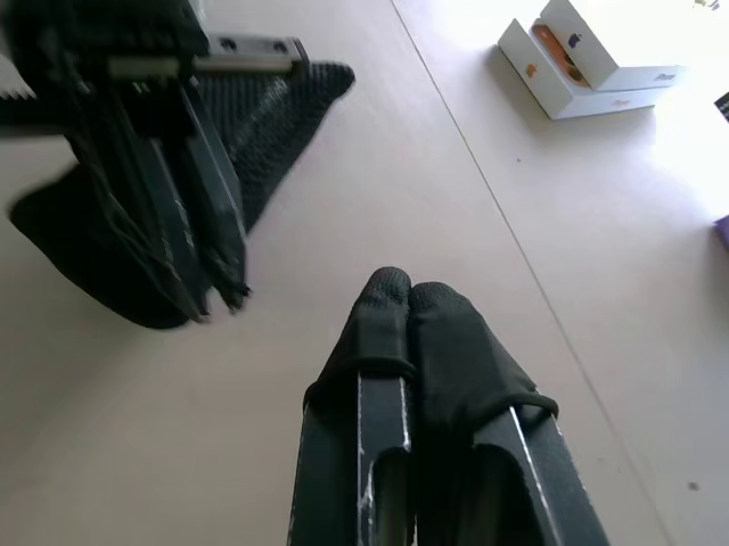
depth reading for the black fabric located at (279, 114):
24.2 cm.
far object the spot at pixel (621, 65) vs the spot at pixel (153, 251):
The spot at pixel (621, 65).
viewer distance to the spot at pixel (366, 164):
27.1 cm.
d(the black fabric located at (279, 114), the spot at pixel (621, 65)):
25.3 cm.
